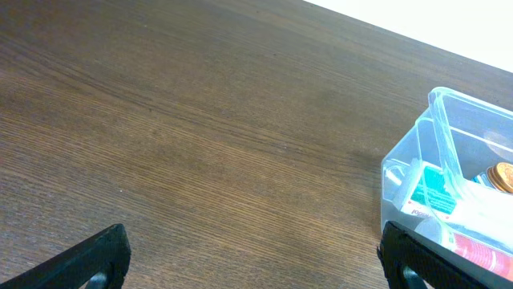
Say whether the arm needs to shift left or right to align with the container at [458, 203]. Right
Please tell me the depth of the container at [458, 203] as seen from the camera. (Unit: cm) 16.6 cm
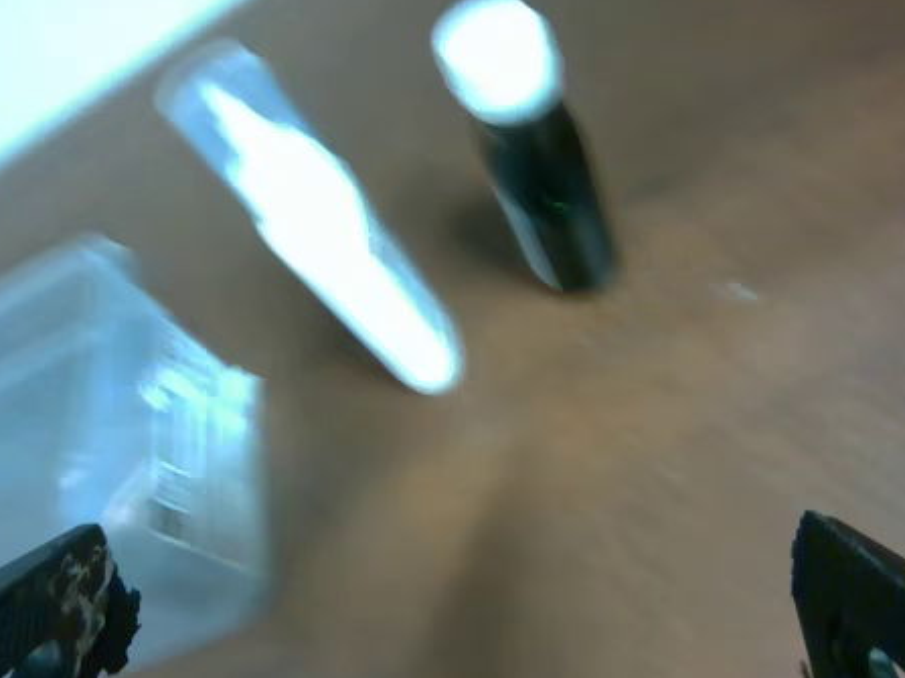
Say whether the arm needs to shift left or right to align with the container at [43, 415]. Left
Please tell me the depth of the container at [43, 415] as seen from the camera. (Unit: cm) 30.7 cm
